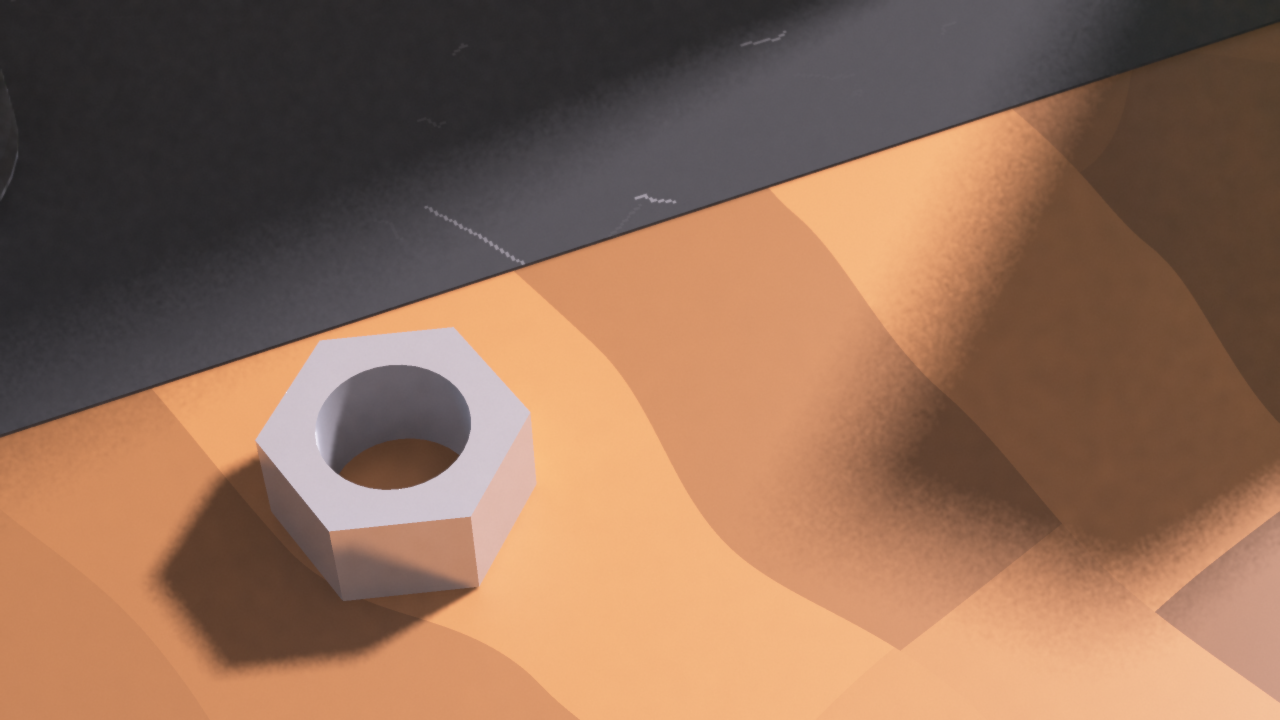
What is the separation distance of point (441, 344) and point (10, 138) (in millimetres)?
83

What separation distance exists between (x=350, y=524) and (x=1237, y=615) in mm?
119

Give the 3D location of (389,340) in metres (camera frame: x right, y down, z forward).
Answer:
(-0.035, -0.003, 0.355)

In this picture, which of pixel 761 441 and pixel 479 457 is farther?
pixel 761 441

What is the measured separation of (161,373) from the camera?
1.223 feet

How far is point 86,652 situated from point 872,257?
128 mm

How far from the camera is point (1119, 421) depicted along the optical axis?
365 millimetres

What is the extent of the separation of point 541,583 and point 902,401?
5.9 cm

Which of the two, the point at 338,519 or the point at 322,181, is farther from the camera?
the point at 322,181

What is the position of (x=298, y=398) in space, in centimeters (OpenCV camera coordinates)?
(-4.6, 0.5, 34.9)

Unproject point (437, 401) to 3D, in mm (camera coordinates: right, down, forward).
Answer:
(-28, 6, 357)

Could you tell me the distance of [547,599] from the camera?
0.349 metres

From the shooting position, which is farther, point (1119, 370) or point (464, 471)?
point (1119, 370)

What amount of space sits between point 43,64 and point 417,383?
3.93 inches

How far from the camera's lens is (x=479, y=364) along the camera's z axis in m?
0.352

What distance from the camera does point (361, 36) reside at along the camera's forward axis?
41.5cm

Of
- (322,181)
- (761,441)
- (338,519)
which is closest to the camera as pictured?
(338,519)

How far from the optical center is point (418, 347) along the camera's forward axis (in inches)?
13.94

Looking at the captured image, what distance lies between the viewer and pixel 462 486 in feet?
1.114

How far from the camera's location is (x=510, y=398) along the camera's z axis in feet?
1.143

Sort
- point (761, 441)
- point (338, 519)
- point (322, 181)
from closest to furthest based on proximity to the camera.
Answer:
point (338, 519) → point (761, 441) → point (322, 181)

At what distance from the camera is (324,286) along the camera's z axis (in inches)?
15.05

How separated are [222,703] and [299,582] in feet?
0.068
